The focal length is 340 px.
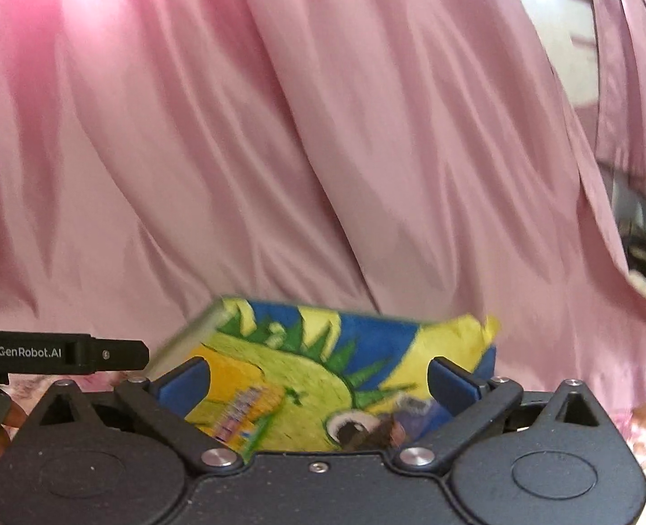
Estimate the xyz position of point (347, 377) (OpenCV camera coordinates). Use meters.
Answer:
(0.025, 0.120, 0.337)

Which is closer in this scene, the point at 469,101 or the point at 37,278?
the point at 469,101

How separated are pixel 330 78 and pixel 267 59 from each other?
4.44 inches

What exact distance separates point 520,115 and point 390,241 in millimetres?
217

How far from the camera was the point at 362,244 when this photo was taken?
1.277ft

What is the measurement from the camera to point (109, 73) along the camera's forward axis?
1.017ft

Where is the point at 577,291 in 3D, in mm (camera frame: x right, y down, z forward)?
(292, 29, 307)

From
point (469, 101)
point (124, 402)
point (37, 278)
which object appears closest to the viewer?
point (124, 402)

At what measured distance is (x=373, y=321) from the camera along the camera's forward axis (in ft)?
1.260

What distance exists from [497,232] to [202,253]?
1.202ft

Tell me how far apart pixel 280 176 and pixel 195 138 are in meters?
0.122

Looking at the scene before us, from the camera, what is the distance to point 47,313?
16.76 inches

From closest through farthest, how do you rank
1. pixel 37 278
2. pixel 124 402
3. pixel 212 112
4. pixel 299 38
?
pixel 124 402
pixel 299 38
pixel 212 112
pixel 37 278

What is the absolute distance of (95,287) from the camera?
0.454m

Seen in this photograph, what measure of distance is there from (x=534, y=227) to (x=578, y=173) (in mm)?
92

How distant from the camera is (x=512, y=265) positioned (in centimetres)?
34.3

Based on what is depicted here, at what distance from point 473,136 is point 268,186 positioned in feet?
0.834

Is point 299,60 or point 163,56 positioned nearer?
point 299,60

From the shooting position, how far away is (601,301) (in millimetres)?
278

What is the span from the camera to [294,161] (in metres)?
0.414

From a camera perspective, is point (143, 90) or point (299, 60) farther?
point (143, 90)

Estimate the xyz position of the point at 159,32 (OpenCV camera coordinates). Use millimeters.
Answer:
(-212, -305, 328)

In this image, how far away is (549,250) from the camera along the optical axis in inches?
12.94
